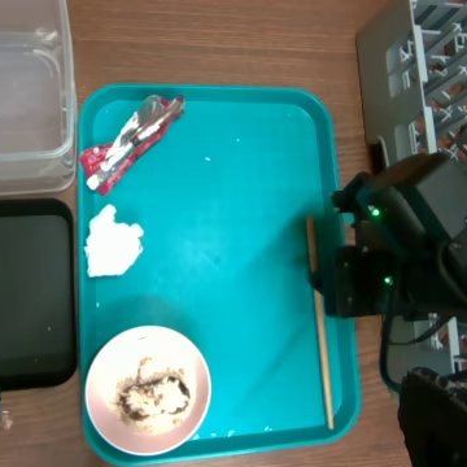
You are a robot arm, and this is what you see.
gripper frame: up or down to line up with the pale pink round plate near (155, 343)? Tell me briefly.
Move down.
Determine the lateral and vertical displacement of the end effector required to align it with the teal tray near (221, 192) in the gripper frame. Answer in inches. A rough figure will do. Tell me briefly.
Move 1 inch to the right and 4 inches down.
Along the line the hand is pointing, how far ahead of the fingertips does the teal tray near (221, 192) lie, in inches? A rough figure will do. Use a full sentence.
The forward offset of the teal tray near (221, 192) from the gripper's fingertips along the approach axis is 16 inches.
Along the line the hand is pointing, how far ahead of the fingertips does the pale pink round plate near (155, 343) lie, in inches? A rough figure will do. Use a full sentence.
The forward offset of the pale pink round plate near (155, 343) from the gripper's fingertips along the approach axis is 11 inches.
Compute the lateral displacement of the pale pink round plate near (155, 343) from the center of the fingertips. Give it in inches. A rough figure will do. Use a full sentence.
The side-to-side move that centers the gripper on the pale pink round plate near (155, 343) is 2 inches to the left.
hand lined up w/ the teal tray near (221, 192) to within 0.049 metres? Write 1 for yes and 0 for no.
0
